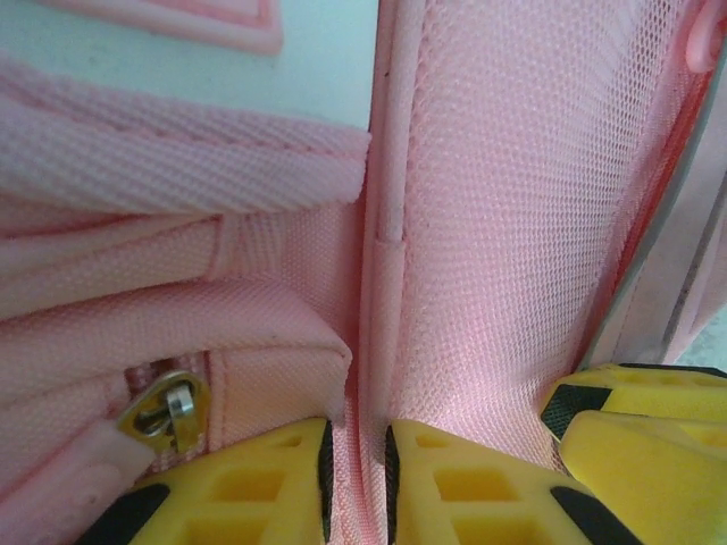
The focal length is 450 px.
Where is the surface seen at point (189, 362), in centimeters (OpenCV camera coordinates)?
(-2.4, 1.2, 6.3)

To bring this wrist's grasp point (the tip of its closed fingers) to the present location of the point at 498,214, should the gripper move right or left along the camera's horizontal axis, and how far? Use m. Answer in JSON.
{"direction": "right", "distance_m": 0.029}

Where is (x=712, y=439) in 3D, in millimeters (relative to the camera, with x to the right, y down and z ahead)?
(86, 40, 107)

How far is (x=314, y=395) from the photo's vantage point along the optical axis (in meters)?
0.079

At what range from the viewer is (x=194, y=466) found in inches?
2.76

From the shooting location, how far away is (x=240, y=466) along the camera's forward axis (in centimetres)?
7.1

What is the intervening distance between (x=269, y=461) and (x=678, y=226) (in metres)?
0.154

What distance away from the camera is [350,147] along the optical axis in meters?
0.068

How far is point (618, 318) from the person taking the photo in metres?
0.149

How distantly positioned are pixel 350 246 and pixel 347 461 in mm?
45

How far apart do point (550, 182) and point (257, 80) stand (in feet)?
0.238

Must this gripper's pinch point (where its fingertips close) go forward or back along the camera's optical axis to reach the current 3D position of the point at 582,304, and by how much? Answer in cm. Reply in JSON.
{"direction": "forward", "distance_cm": 4.2}

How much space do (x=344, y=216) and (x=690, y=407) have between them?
0.124 metres

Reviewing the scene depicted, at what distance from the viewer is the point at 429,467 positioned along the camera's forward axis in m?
0.070

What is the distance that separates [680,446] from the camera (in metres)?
0.099

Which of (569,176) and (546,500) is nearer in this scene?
(546,500)

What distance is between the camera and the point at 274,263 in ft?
0.229

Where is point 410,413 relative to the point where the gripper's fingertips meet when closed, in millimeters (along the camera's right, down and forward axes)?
(11, -4, 5)

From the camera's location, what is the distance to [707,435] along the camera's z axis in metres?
0.107

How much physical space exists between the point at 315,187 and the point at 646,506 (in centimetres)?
10.8

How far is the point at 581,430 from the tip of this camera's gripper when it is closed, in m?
0.063

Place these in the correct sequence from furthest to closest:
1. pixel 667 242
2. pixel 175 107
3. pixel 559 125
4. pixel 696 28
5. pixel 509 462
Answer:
1. pixel 667 242
2. pixel 696 28
3. pixel 559 125
4. pixel 509 462
5. pixel 175 107

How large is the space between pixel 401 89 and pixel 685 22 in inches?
4.20

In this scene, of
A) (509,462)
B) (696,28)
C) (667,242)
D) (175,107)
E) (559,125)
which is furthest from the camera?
(667,242)

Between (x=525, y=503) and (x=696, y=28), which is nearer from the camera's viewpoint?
(x=525, y=503)

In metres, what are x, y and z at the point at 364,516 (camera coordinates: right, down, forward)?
(0.002, 0.054, 0.099)
